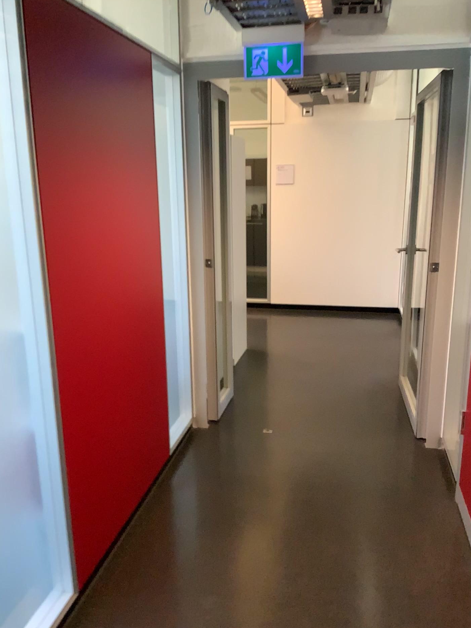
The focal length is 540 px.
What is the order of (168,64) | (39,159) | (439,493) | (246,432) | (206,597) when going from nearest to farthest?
(39,159) < (206,597) < (439,493) < (168,64) < (246,432)

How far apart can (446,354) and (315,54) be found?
179 cm

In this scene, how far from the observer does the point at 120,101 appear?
225 centimetres

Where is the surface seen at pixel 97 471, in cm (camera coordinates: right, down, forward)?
(-55, 62, 216)

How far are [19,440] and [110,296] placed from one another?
0.68 m

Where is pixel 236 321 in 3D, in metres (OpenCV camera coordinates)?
(0.01, 0.07, 4.69)

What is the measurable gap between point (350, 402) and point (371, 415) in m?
0.23

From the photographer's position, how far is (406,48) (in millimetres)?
2708

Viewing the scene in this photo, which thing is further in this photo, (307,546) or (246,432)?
(246,432)

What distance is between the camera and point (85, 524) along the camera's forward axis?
2073mm

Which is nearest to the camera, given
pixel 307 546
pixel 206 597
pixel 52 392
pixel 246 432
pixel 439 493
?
pixel 52 392

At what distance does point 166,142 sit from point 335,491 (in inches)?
82.7

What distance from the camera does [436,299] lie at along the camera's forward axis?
3.02 metres

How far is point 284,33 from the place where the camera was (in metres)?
2.74

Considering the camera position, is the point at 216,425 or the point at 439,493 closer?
the point at 439,493

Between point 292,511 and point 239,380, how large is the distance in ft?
5.84

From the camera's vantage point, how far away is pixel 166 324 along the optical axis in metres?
3.34

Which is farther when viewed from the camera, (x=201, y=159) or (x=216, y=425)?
(x=216, y=425)

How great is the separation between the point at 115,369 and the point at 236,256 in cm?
247

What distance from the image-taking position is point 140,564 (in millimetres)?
2285

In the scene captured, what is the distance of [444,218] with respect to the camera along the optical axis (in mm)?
2891

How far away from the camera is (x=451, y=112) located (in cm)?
279

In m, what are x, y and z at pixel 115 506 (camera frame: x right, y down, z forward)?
(-0.52, 0.83, 2.33)
